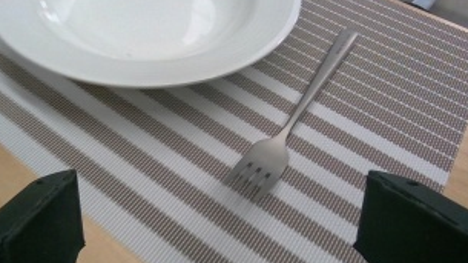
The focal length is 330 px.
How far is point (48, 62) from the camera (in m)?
0.179
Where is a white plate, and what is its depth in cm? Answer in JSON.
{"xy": [123, 34], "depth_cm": 23.7}
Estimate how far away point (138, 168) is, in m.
0.190
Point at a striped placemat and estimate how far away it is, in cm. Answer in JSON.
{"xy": [261, 260], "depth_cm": 16.6}
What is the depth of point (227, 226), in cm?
17.4
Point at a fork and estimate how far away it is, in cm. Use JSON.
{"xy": [257, 171], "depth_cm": 19.2}
